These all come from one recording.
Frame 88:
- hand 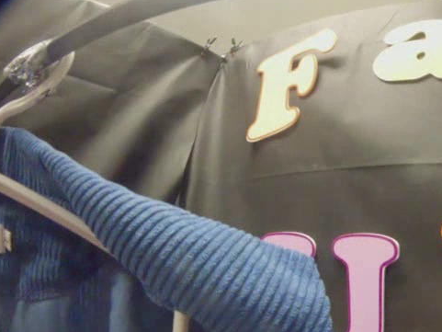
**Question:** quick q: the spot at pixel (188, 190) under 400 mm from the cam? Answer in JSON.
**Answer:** {"estimate": false}

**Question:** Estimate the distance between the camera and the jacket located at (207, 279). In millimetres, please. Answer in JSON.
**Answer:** {"estimate_mm": 104}

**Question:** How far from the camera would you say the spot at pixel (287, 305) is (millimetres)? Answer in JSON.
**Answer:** {"estimate_mm": 99}

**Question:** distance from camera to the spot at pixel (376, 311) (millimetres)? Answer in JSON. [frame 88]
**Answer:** {"estimate_mm": 349}

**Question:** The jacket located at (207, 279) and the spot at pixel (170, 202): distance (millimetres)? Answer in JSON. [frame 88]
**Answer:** {"estimate_mm": 730}

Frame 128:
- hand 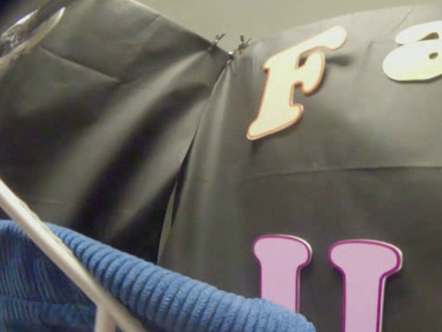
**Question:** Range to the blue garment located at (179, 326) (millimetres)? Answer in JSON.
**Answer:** {"estimate_mm": 102}

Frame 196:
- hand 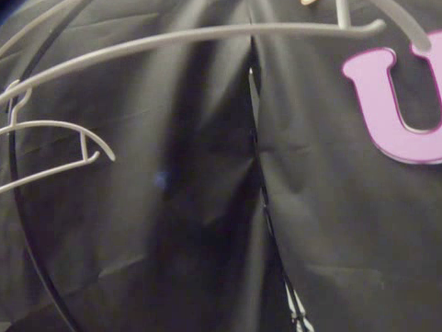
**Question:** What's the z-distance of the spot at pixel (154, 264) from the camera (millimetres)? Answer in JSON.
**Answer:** {"estimate_mm": 653}

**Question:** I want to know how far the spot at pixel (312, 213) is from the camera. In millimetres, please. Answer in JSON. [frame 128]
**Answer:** {"estimate_mm": 472}

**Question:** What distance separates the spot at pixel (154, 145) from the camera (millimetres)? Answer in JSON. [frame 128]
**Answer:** {"estimate_mm": 817}

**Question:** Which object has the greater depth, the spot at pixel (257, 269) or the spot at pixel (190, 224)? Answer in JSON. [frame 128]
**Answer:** {"estimate": "spot at pixel (190, 224)"}

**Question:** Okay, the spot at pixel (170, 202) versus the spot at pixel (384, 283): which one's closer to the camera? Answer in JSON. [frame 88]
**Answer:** {"estimate": "spot at pixel (384, 283)"}

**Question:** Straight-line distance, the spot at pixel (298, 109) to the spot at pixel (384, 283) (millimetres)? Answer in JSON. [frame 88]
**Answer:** {"estimate_mm": 471}

